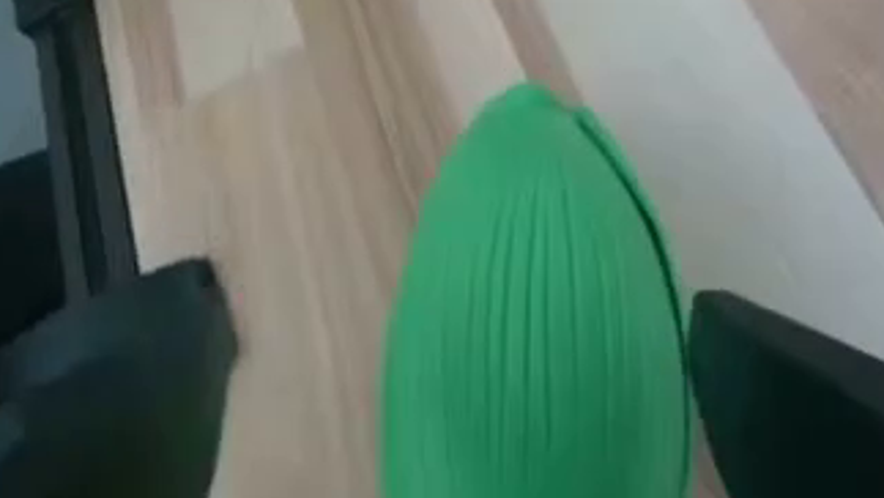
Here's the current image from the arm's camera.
Query: Which way should you move, and how far in each direction, so you point directly at the ribbed green toy vegetable at pixel (535, 359) (cm)? Answer in JSON. Positive means right and up.
Result: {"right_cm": 0.9, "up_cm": -0.5}
